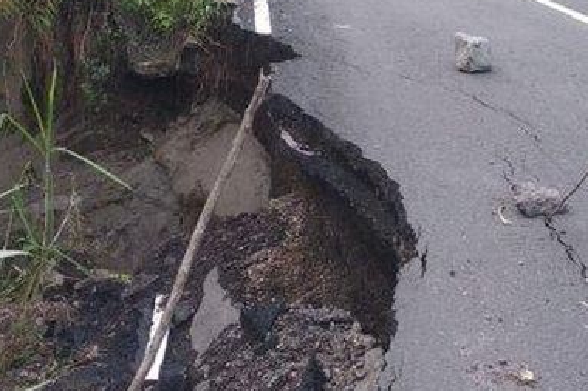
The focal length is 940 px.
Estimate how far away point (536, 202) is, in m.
4.285
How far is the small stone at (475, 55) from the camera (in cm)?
646.5
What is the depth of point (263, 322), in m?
3.830
